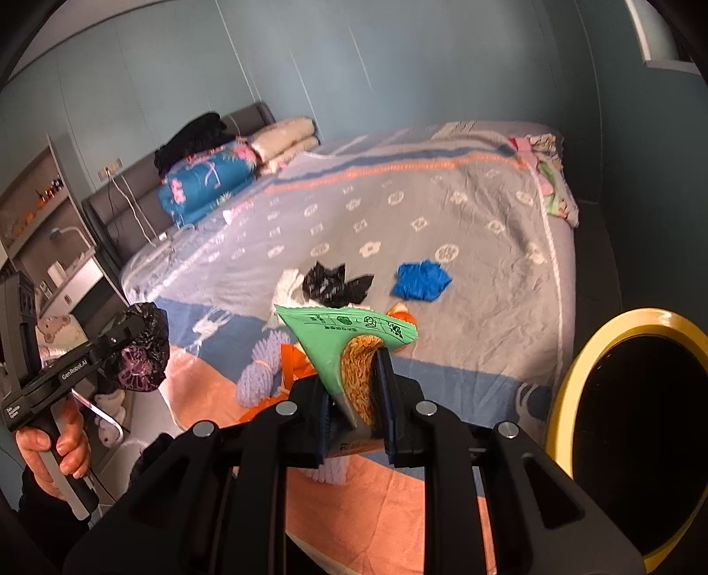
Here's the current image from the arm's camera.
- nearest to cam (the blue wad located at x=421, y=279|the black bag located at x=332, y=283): the blue wad
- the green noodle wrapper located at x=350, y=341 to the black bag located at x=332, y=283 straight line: 34 cm
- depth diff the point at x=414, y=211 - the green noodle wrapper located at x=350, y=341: 47 cm
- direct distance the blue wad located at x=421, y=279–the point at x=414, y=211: 26 cm
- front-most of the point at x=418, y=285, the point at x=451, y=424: the point at x=451, y=424
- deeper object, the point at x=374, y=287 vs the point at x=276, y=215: the point at x=276, y=215
